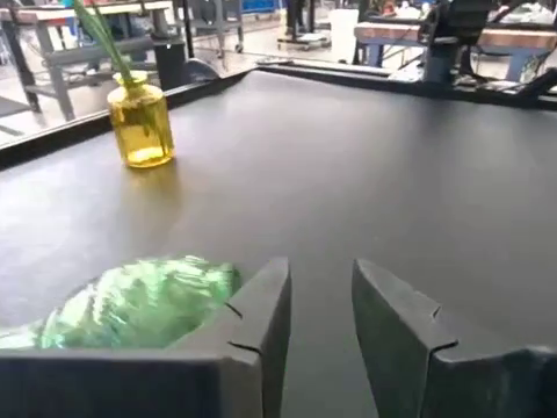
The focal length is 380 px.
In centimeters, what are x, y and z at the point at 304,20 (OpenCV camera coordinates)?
(38.3, -273.2, 544.4)

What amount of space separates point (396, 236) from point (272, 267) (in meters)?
0.230

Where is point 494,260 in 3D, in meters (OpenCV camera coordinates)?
(0.162, 0.039, 0.274)

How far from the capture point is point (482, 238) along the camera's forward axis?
0.975 feet

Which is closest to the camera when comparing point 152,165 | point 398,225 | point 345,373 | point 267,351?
point 267,351

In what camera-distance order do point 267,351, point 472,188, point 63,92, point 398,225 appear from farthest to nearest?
point 63,92 > point 472,188 > point 398,225 > point 267,351

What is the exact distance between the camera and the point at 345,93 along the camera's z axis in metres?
0.670

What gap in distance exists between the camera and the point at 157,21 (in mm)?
3597

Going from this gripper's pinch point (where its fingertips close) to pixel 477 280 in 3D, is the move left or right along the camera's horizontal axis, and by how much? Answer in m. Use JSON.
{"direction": "right", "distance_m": 0.126}

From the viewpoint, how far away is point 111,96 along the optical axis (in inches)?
15.83

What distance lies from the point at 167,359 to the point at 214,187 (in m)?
0.358

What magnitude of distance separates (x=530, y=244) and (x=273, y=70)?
64.7cm

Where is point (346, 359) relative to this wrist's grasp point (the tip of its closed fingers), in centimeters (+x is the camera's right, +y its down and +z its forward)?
(2.5, 6.4, 9.9)

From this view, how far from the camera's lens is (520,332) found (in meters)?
0.218

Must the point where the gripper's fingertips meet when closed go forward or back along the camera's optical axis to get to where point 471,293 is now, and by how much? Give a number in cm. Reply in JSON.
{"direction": "forward", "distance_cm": 13.7}

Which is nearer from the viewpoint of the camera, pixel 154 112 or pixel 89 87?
pixel 154 112

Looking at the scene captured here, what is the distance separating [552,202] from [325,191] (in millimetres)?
212

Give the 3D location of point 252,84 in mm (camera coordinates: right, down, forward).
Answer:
(-50, -243, 737)

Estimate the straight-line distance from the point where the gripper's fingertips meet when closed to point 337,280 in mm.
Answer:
159

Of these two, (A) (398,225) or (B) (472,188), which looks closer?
(A) (398,225)

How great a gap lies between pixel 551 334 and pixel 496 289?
4.1 centimetres

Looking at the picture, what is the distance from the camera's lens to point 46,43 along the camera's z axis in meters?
3.080

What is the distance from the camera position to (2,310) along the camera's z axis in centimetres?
25.1

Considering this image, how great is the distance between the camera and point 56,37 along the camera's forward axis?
3.297 meters

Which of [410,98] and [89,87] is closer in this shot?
[410,98]

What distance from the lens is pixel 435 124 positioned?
1.714 ft
